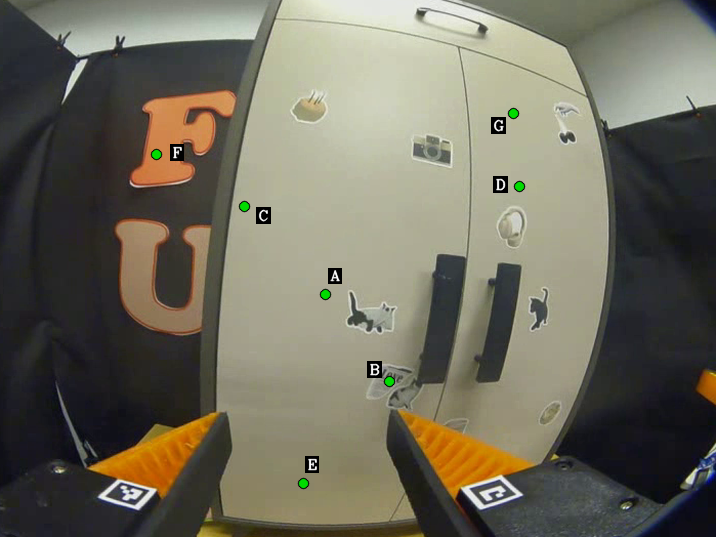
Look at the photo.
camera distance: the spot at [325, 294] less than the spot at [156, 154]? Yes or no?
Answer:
Yes
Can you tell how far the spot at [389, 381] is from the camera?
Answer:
33.8 centimetres
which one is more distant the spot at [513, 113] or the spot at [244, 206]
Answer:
The spot at [513, 113]
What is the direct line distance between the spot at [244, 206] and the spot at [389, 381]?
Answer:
26.0 centimetres
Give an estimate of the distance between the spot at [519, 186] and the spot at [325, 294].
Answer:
28.2 centimetres
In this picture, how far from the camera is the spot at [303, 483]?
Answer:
32.4 centimetres
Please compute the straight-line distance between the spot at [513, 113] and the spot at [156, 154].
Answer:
80.9 centimetres
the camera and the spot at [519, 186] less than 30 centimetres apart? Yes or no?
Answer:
No
